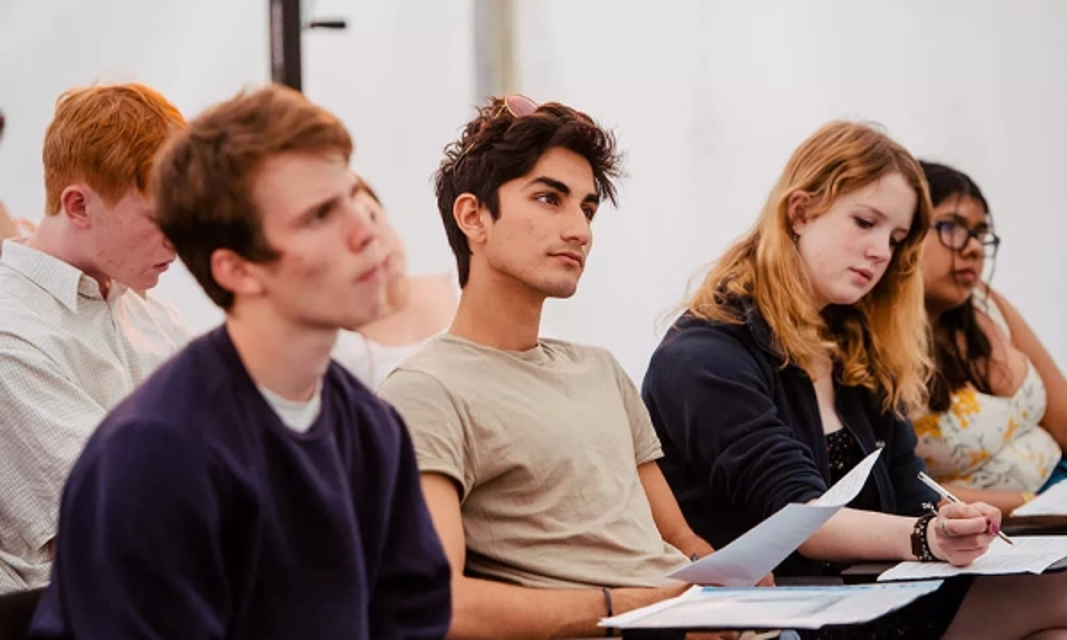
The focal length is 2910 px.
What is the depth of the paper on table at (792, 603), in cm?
308.4
